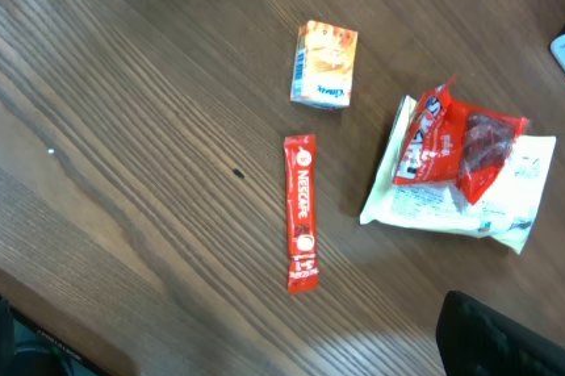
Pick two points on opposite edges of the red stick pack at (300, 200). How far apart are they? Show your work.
True span ≈ 15.5 cm
Opposite edges: (300, 136), (301, 291)
Apparent span = √((301 - 300)² + (291 - 136)²) = 155 px
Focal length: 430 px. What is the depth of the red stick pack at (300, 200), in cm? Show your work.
Distance from the camera = focal length · true span / apparent span = 430 · 15.5 / 155 = 43.0 cm
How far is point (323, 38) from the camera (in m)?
0.398
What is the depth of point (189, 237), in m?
0.396
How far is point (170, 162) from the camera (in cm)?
38.7
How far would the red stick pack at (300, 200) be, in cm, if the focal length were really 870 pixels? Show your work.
Distance from the camera = focal length · true span / apparent span = 870 · 15.5 / 155 = 87.0 cm
